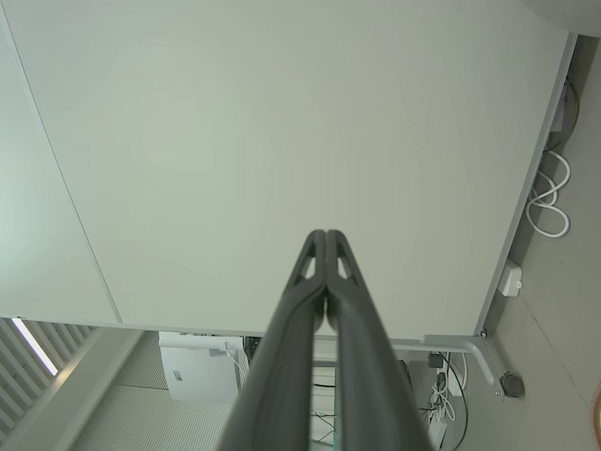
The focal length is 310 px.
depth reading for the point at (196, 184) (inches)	30.7
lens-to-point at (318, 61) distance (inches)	24.1
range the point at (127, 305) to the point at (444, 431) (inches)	56.3
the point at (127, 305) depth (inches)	40.5
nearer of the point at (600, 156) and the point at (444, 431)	point at (600, 156)
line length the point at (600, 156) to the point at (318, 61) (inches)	23.5
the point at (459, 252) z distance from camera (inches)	31.2
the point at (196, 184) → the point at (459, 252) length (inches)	27.6
